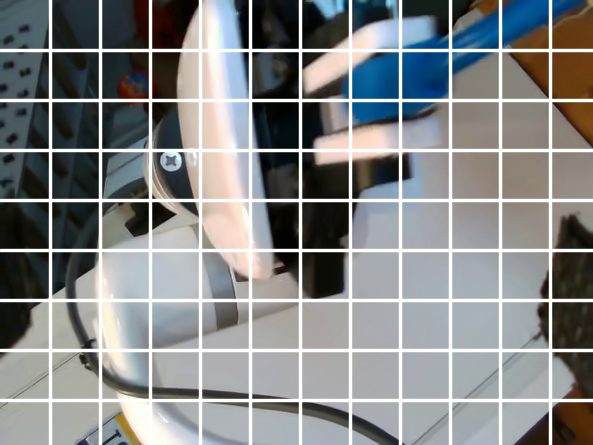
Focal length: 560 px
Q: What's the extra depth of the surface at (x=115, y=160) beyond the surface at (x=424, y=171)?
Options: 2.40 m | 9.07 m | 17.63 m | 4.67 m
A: 2.40 m
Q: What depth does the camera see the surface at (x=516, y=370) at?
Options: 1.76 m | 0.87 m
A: 1.76 m
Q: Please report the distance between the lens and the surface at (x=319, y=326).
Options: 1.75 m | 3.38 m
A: 1.75 m
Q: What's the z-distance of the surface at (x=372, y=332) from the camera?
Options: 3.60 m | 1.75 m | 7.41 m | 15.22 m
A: 1.75 m
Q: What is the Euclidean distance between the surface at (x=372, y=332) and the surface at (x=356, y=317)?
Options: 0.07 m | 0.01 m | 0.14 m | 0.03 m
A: 0.07 m
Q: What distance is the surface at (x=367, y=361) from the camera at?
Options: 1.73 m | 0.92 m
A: 1.73 m
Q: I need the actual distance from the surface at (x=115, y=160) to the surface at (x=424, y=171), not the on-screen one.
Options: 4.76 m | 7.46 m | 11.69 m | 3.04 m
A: 3.04 m
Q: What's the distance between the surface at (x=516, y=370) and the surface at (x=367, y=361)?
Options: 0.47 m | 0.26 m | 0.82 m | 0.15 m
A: 0.47 m
